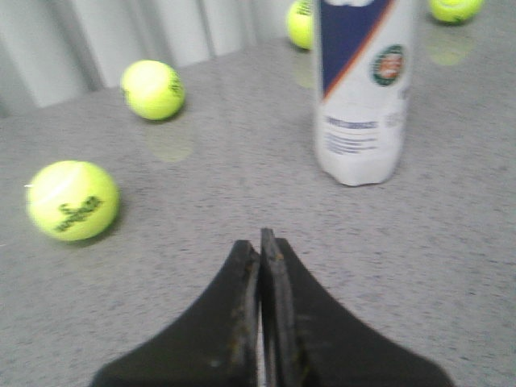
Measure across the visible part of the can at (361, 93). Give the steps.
Physical span ≈ 6.7 cm
Opposite edges: (316, 93), (408, 93)
Apparent span = 408 - 316 = 92 px
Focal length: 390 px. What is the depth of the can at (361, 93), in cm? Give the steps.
Depth = focal length × physical span / apparent span = 390 × 6.7 / 92 = 28.4 cm
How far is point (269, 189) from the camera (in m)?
0.36
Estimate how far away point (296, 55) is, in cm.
56.4
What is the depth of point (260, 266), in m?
0.11
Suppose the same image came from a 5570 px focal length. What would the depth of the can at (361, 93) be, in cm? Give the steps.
Depth = focal length × physical span / apparent span = 5570 × 6.7 / 92 = 405.6 cm
